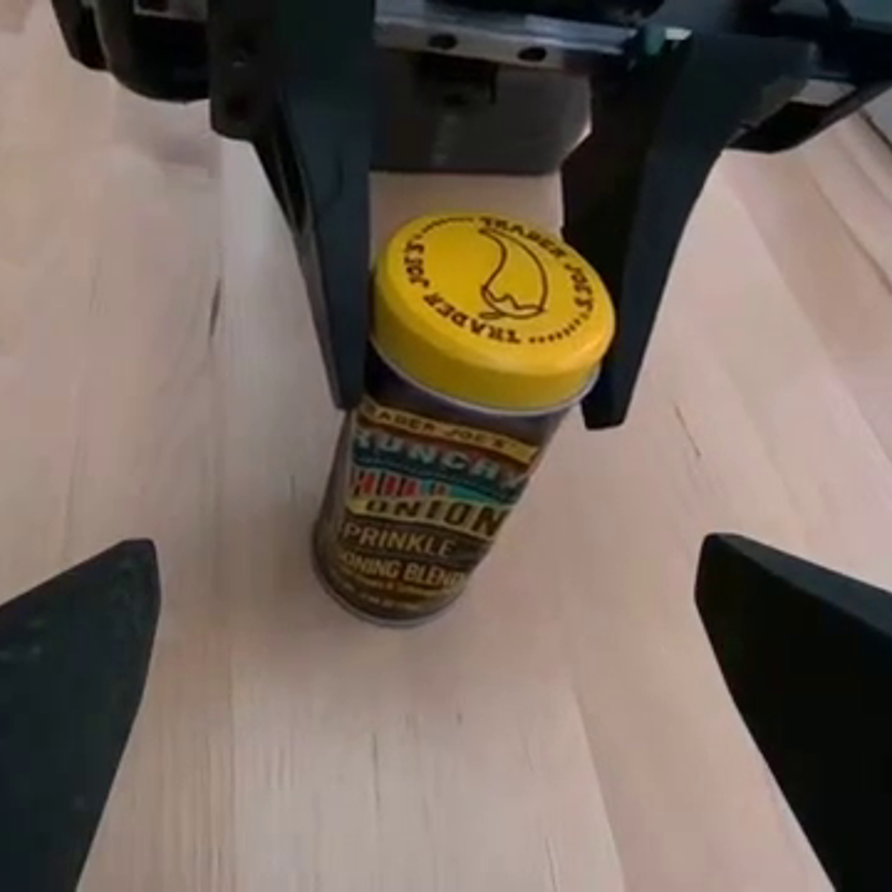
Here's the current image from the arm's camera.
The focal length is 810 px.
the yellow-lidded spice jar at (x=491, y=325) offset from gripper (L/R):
17 mm right
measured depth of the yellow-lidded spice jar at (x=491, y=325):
144 mm
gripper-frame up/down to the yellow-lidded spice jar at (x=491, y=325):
26 mm up
